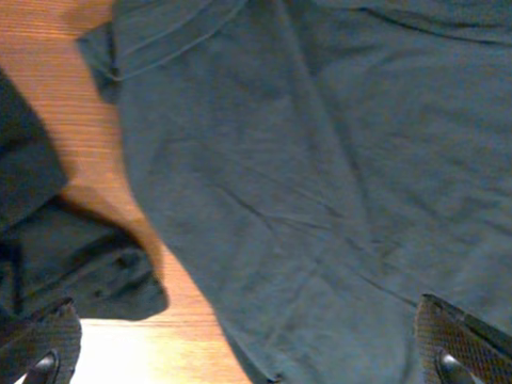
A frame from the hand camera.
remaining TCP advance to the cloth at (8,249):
0.17 meters.
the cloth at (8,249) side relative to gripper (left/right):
Left.
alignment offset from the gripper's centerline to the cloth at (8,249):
0.21 meters left, 0.10 meters down.
